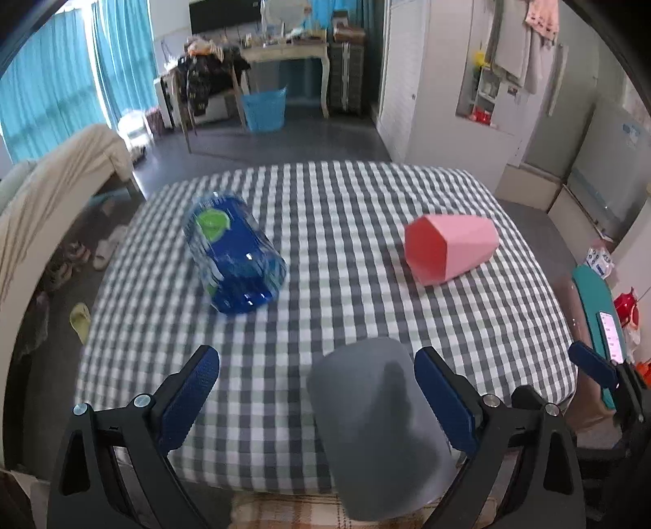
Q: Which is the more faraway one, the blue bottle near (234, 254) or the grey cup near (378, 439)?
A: the blue bottle
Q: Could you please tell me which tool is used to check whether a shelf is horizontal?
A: A spirit level
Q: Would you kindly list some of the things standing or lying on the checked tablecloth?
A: A blue bottle, a pink cup and a grey cup
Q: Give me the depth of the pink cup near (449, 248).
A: 7.3 in
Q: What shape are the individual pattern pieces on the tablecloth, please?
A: Small squares
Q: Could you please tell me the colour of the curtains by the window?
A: Turquoise blue
